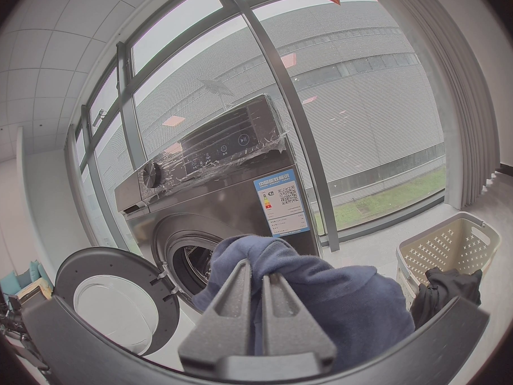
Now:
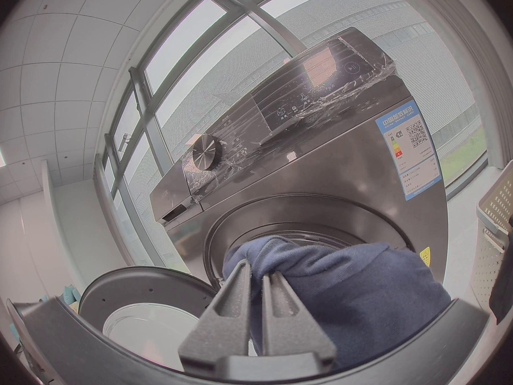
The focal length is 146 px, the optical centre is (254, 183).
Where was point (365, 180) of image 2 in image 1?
[242, 218]
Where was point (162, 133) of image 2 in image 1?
[136, 113]
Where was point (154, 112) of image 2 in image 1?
[132, 93]
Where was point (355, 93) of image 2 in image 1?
[238, 161]
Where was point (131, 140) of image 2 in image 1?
[106, 117]
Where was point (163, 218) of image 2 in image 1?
[124, 210]
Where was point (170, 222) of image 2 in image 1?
[128, 215]
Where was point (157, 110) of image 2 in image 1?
[136, 92]
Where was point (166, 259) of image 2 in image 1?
[126, 239]
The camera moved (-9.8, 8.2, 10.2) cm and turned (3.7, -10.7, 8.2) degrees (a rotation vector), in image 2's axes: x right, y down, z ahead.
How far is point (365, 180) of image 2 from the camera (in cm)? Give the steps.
Same point in image 1: (242, 218)
Lens distortion: too large to triangulate
Depth: about 15.2 cm
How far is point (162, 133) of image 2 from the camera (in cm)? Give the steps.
Same point in image 1: (136, 113)
Lens distortion: too large to triangulate
Depth: about 142.7 cm
